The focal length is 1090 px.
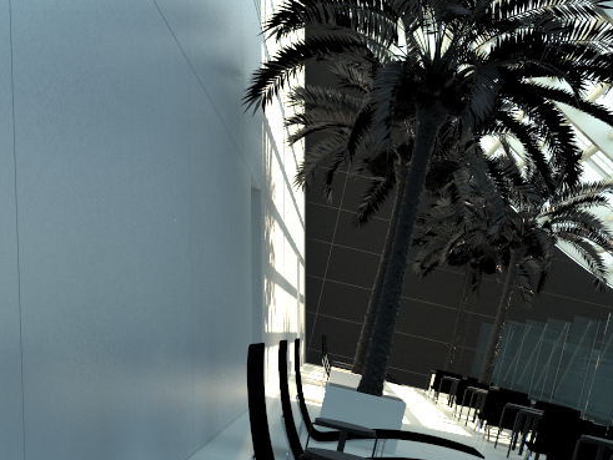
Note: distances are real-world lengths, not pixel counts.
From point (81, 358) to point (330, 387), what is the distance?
7912 millimetres

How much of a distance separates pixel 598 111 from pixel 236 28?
454 cm

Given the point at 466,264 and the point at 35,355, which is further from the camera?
the point at 466,264

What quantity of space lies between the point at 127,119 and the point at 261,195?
11.0 m

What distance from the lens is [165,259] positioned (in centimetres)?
807

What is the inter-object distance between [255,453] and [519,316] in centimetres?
3384

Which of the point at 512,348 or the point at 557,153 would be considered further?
the point at 512,348

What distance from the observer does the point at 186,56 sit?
9483 millimetres

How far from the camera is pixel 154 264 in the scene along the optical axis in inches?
298

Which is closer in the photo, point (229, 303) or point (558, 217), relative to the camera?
point (229, 303)

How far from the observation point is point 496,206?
62.2ft

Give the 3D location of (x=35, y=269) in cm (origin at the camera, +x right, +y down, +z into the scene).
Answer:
(-113, 17, 465)

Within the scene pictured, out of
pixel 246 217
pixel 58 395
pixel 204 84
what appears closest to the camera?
pixel 58 395

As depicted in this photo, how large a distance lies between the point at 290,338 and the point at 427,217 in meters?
4.59

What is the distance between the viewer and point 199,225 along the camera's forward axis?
1002 cm

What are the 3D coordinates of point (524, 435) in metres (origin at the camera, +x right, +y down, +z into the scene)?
(3.55, 3.29, 17.35)

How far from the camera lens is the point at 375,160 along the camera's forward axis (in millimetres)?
19445

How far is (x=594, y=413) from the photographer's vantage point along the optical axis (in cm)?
1848

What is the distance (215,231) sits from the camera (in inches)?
444

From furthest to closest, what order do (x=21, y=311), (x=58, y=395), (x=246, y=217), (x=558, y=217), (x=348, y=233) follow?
1. (x=348, y=233)
2. (x=558, y=217)
3. (x=246, y=217)
4. (x=58, y=395)
5. (x=21, y=311)

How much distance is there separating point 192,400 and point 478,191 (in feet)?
57.3

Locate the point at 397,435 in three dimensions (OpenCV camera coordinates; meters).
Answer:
(0.90, 2.00, 10.55)

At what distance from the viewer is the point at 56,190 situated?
200 inches
